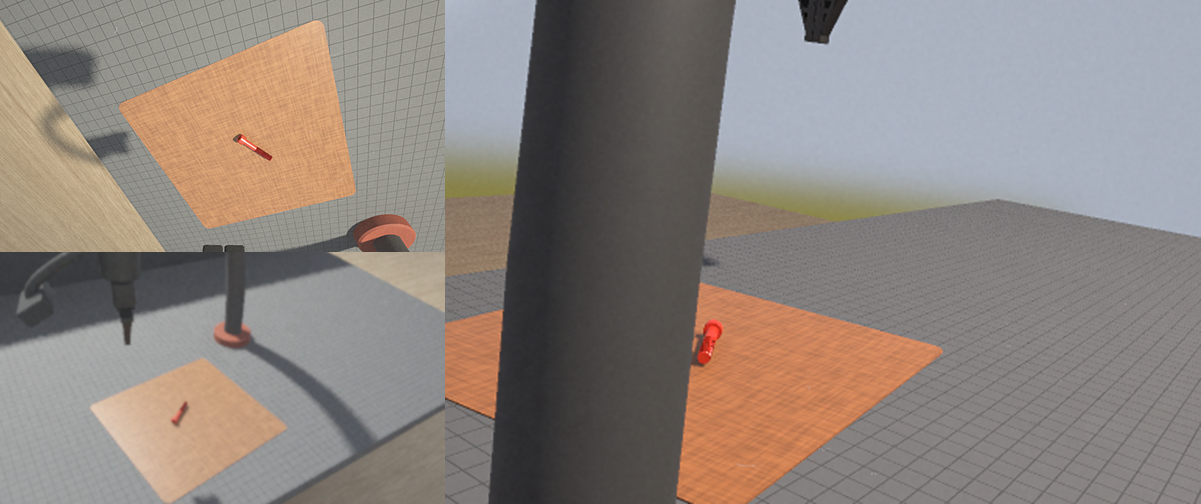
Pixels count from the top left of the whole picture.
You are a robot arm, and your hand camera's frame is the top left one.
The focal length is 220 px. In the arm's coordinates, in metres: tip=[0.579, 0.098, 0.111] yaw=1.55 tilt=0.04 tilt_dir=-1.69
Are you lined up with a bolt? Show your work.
Bolt: at (253, 147)
Going straight down, the gripper lands at: (230, 86)
Error right in the picture ≈ 0.033 m
Error up in the picture ≈ -0.081 m
Picture right, in the arm's axes = (cos(yaw), sin(yaw)) = (cos(1.55), sin(1.55)) = (0.021, 1.000)
Picture up, in the arm's axes = (-sin(yaw), cos(yaw)) = (-1.000, 0.021)
Move = error right · picture right + error up · picture up = 0.033 · (0.021, 1.000) + (-0.081) · (-1.000, 0.021) = (0.082, 0.031) m
Goal = tip + move = (0.579, 0.098) + (0.082, 0.031) = (0.661, 0.129) m
Distance to move = √(0.082² + 0.031²) = 0.088 m
Lined up (within 0.02 m)? 0.088 ≥ 0.02, so no
